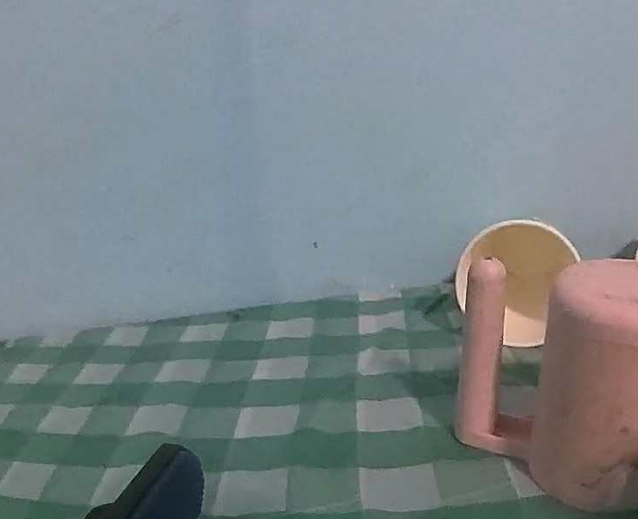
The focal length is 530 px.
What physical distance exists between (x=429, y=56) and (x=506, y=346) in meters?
0.232

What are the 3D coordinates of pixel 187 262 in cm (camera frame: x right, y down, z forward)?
(-10.9, 0.2, 42.9)

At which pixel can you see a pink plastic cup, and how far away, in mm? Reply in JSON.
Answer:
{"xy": [615, 383], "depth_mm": 167}

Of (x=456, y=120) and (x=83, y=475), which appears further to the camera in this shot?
(x=456, y=120)

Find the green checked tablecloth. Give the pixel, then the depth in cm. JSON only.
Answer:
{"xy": [296, 400], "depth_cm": 30.2}

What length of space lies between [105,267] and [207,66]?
18.1cm

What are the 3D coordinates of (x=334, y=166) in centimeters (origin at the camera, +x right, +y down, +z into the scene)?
(1.2, -7.3, 41.8)

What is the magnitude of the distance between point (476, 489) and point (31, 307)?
0.396m

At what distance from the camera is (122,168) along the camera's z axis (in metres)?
0.402

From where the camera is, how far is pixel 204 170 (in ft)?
1.342

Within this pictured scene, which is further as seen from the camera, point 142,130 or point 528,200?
point 528,200

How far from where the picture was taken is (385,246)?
439 mm

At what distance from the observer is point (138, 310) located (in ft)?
1.429

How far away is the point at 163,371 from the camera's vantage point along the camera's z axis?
1.150ft

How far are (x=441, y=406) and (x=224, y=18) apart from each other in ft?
1.035

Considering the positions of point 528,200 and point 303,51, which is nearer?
point 303,51

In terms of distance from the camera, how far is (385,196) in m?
0.428

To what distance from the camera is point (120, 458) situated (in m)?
0.261

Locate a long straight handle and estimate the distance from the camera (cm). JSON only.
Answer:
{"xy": [481, 349], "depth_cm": 22.8}

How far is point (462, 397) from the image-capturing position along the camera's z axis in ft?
0.789
